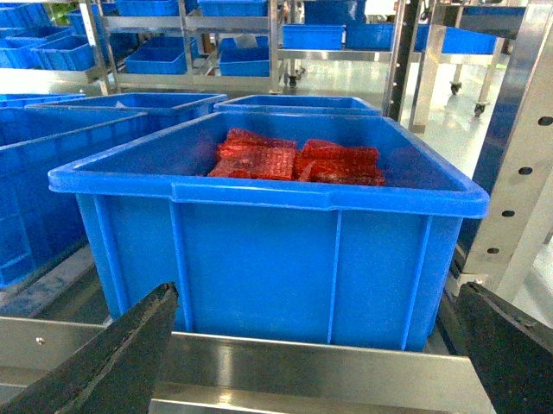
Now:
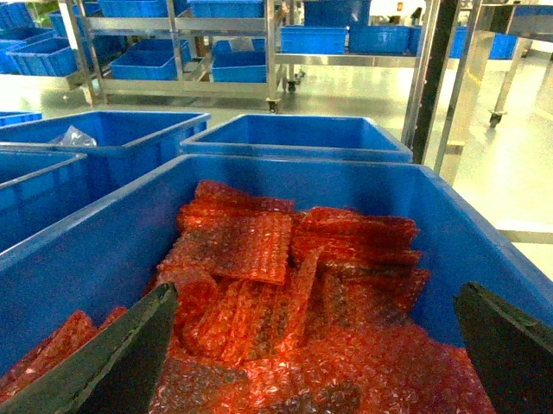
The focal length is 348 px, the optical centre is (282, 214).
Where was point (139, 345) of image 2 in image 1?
on the gripper
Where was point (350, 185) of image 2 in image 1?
[336, 132]
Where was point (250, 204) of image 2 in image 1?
[266, 142]
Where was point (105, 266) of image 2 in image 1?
[182, 163]
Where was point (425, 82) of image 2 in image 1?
[397, 65]
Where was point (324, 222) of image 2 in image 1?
[316, 149]
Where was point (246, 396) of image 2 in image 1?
hidden
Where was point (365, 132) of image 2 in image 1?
[353, 105]
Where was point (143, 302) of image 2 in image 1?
on the gripper
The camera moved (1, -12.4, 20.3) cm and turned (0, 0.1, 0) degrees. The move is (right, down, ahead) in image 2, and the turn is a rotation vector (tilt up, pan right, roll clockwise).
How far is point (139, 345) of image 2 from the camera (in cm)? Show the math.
In image 1: it moves with the camera, so can't triangulate
Depth ≈ 7.8 cm
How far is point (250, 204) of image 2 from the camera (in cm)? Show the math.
In image 1: (266, 142)
Lens distortion: small
Corrected for the turn = (266, 142) rotated by (0, -0.1, 0) degrees = (265, 142)
Shift in y = 142 - 204 = -62 px
Pixels from centre = 142 - 214 = -72 px
Depth = (focal length * move down - pixels from centre * move ahead) / shift = (348 * (-12.4) - (-72) * 20.3) / (-62) = (-4315.2 - (-1461.6)) / (-62) = -2853.6 / (-62) = 46.0 cm
